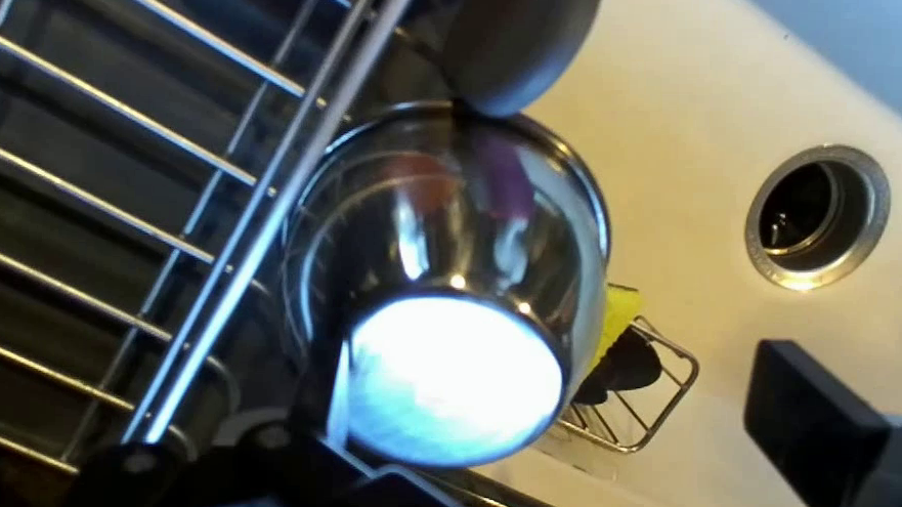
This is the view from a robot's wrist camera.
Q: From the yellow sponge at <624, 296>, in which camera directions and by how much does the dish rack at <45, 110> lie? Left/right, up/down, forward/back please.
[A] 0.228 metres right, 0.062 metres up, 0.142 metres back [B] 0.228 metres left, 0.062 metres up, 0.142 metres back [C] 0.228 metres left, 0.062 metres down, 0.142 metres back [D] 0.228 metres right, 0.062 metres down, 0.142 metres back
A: [B] 0.228 metres left, 0.062 metres up, 0.142 metres back
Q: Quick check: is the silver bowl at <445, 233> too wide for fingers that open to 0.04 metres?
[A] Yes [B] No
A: [A] Yes
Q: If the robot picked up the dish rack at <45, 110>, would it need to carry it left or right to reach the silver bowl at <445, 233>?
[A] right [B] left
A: [A] right
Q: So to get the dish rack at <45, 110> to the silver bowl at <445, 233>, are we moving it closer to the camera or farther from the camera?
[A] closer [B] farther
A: [A] closer
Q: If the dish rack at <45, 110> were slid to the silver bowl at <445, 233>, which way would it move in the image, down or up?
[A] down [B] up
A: [A] down
